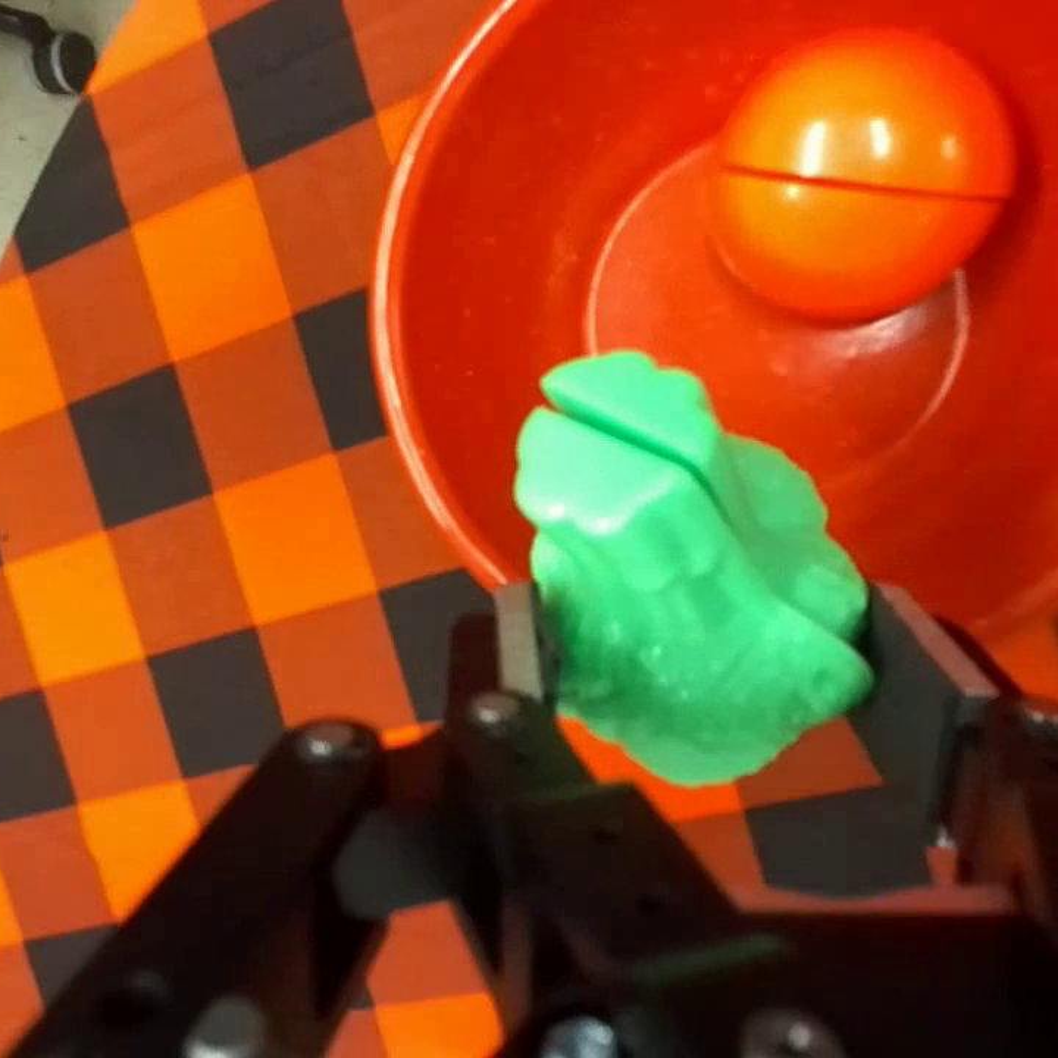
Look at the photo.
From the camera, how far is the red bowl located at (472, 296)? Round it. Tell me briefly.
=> The red bowl located at (472, 296) sits about 25 centimetres away.
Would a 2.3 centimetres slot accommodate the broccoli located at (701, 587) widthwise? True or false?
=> false
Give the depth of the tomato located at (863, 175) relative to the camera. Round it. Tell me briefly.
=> Its depth is about 21 centimetres.
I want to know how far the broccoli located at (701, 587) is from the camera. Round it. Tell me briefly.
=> Close to 14 centimetres.
